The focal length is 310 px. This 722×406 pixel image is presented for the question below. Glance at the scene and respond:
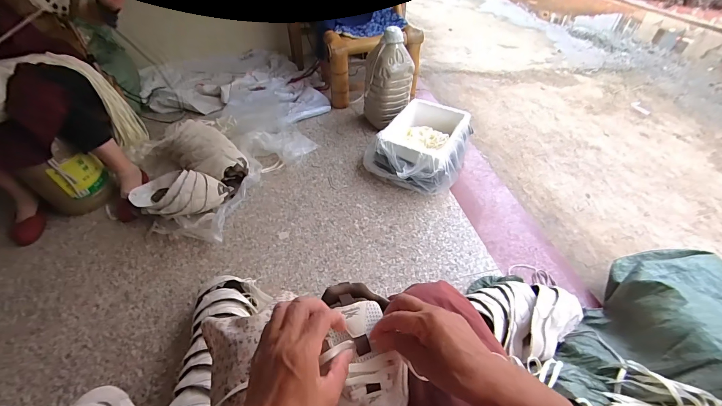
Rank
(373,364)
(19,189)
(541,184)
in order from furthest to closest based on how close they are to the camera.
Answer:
(541,184) > (19,189) > (373,364)

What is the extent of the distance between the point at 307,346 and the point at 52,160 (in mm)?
1101

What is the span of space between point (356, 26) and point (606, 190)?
53.26 inches

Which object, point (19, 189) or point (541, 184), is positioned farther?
point (541, 184)

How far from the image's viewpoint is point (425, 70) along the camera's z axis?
76.55 inches

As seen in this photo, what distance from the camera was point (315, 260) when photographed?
95.9 cm

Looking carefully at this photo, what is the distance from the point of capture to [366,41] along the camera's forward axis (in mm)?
1433

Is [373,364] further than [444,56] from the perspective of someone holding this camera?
No

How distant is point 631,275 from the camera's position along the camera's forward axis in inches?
31.23

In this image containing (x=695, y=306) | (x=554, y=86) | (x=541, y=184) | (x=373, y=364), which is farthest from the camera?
(x=554, y=86)

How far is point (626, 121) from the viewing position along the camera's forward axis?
1.774 metres

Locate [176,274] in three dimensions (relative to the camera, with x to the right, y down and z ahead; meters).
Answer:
(-0.546, 0.211, 0.926)

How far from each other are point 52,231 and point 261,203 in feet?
2.138

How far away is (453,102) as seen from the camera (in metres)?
1.687

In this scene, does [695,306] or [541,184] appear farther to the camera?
[541,184]

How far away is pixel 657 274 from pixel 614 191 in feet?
2.239

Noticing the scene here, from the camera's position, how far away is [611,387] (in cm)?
61.6

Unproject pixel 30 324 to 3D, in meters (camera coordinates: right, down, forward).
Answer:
(-0.839, 0.309, 0.793)

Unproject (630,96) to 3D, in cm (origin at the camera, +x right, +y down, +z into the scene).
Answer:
(172.6, -68.3, 200.1)

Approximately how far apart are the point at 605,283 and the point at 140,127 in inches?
67.37

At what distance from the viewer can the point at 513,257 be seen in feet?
3.219

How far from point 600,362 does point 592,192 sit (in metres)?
0.845

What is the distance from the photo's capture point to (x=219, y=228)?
98.3 cm
